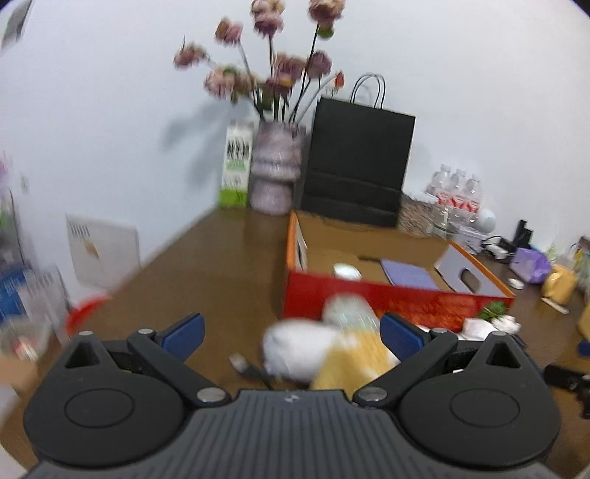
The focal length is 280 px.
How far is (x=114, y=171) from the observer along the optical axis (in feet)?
2.728

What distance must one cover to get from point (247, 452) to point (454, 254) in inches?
21.75

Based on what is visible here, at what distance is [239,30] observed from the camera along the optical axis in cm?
48.3

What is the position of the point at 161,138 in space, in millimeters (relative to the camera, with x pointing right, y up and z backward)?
(-429, 354, -782)

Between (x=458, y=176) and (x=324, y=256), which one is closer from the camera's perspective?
(x=324, y=256)

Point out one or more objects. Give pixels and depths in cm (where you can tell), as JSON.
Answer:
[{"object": "red cardboard box", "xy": [387, 300], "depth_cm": 29.6}, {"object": "black paper bag", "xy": [358, 166], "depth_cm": 66.8}, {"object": "purple bag", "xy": [531, 264]}, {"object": "yellow toy", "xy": [559, 284]}]

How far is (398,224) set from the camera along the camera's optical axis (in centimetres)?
71.6

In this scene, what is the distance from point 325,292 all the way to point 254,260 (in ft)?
0.629

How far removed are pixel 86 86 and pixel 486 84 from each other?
1.448 m

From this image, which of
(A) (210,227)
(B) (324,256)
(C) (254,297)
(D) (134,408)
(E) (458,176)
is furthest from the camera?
(E) (458,176)

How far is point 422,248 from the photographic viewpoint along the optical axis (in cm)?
51.0

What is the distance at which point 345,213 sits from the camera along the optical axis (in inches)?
27.89

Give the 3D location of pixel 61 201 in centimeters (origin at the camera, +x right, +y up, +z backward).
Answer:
(-102.8, 19.9, -89.1)

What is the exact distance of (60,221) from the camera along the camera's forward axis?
0.926 metres

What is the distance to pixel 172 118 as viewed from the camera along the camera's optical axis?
75.7 centimetres

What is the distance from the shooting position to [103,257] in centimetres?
95.6

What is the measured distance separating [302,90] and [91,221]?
0.943 m

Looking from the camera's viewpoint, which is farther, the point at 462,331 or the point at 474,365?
the point at 462,331
